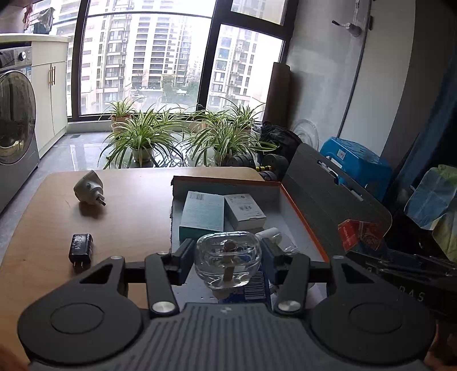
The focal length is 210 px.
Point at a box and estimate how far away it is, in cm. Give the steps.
Pixel: (202, 218)
Endpoints: (182, 215), (223, 216)
Apparent span = sqrt((223 - 182)^2 + (216 - 215)^2) = 41 px
Physical span: about 6.9 cm
Distance = focal length * physical span / apparent span = 210 * 6.9 / 41 = 35.3 cm
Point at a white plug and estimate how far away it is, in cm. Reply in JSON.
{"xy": [88, 189], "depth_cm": 34.0}
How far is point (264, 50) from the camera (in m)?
1.672
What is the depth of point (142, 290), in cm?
25.0
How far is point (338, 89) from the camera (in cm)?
118.7
